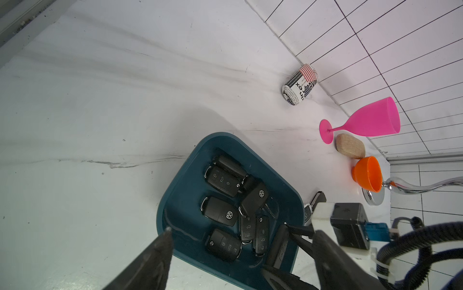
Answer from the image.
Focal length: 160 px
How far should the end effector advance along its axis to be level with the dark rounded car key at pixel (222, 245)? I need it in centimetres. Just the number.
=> 10.4
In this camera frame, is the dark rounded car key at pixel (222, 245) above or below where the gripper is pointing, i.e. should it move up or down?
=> down
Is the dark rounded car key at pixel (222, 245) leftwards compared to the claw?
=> Yes
